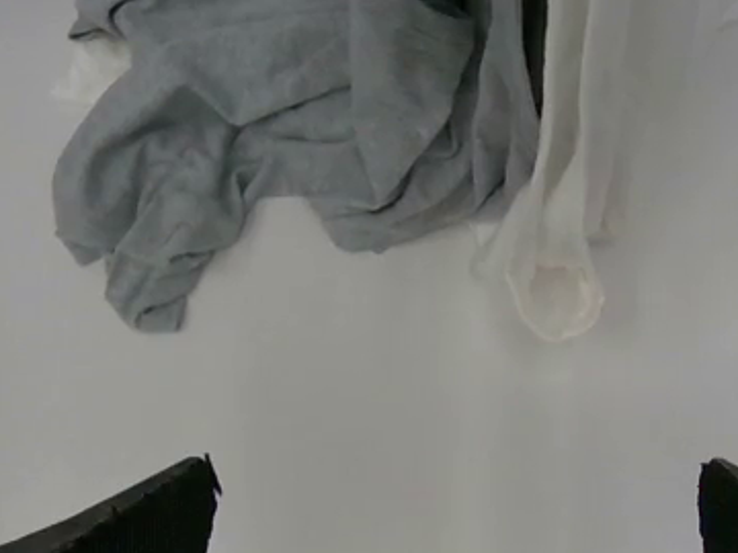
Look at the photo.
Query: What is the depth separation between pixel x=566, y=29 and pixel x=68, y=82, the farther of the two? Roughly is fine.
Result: around 342 mm
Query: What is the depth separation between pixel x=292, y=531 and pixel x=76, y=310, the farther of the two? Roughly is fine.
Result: around 89 mm
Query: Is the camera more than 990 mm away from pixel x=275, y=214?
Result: no
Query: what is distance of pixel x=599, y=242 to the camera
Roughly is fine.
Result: around 460 mm
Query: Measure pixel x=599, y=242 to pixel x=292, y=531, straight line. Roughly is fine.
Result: around 240 mm
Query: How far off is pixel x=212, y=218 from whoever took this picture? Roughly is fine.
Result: around 500 mm
